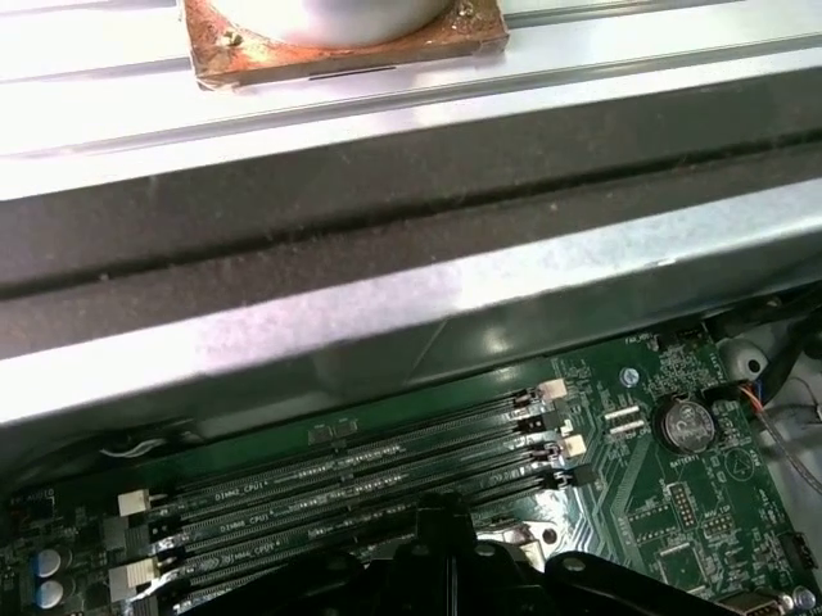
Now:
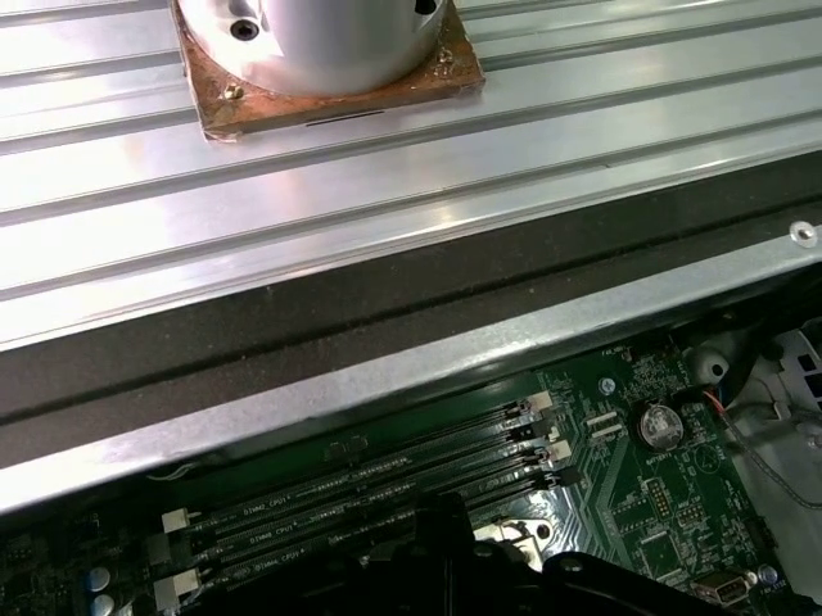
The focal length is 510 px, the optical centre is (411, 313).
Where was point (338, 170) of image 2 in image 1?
[342, 128]
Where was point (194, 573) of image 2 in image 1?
[155, 561]
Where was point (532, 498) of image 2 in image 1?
[539, 498]
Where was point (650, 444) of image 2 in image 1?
[675, 444]
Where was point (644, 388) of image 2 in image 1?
[671, 381]
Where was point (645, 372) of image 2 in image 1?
[673, 364]
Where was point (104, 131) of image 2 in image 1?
[90, 77]
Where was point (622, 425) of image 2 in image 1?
[644, 421]
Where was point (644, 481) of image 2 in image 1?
[666, 486]
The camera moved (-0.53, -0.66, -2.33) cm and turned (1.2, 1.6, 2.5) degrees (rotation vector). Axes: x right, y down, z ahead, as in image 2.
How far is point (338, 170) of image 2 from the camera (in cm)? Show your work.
Match in image 1: (342, 128)
Lens distortion: small
Without the rotation = (342, 128) rotated by (-1.2, -1.6, -2.5) degrees = (320, 143)
Disparity in y = 143 - 170 = -27 px
Pixels from centre = 143 - 313 = -170 px
Depth = (focal length × move down - pixels from centre × move ahead) / disparity = (510 × (-0.66) - (-170) × (-2.33)) / (-27) = (-336.6 - 396.1) / (-27) = -732.7 / (-27) = 27.1 cm
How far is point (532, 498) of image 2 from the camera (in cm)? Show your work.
Match in image 1: (539, 498)
Lens distortion: small
Without the rotation = (539, 498) rotated by (-1.2, -1.6, -2.5) degrees = (533, 503)
Disparity in y = 503 - 498 = 5 px, too small to triangulate
Estimated depth ≈ 20.9 cm
